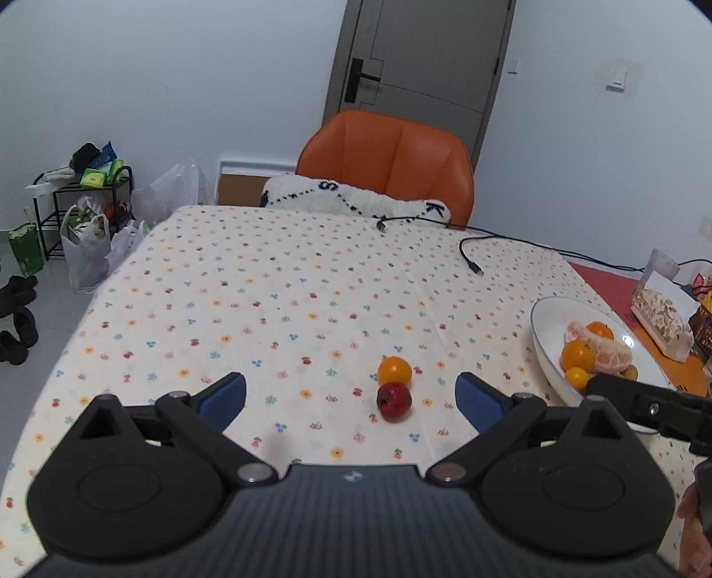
Filling the blank in 'the small dark red fruit at (394, 400) is to the ___ of the small orange fruit at (577, 354)', which word makes it false, left or right?
right
Suppose someone mistakenly exchanged the positions of the small orange fruit at (577, 354) and the small dark red fruit at (394, 400). Would the small dark red fruit at (394, 400) end up on the right or left of the small orange fruit at (577, 354) from this camera's view?
right
Which way, right or left, is the correct direction to pan the camera to centre the plate at (552, 314)?
right
